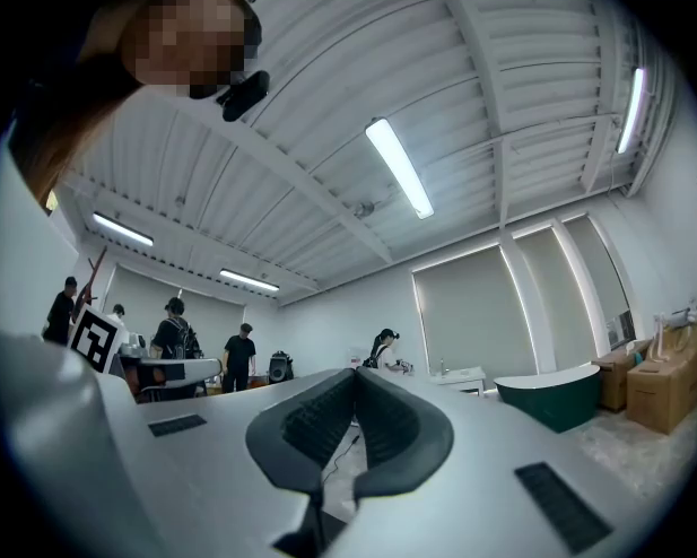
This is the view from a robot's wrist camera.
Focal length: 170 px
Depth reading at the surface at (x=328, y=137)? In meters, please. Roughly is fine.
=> Approx. 1.5 m.
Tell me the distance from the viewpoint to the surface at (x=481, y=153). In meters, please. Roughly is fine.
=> Approx. 1.5 m.
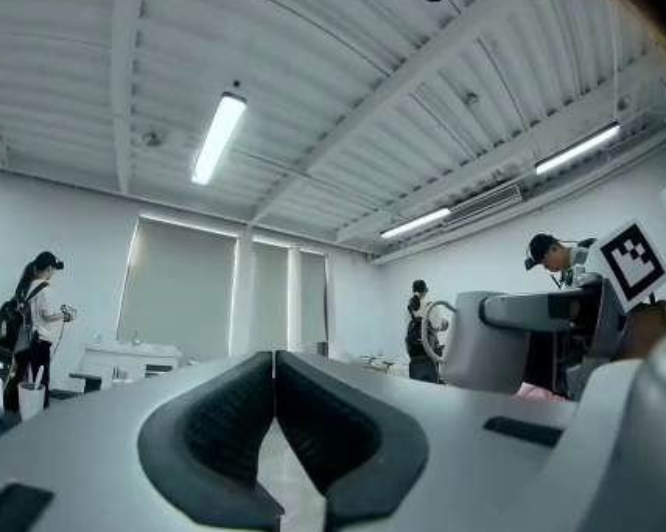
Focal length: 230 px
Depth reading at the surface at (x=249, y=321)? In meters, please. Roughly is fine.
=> Approx. 4.0 m.
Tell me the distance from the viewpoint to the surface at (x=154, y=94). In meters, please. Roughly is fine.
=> Approx. 1.5 m.
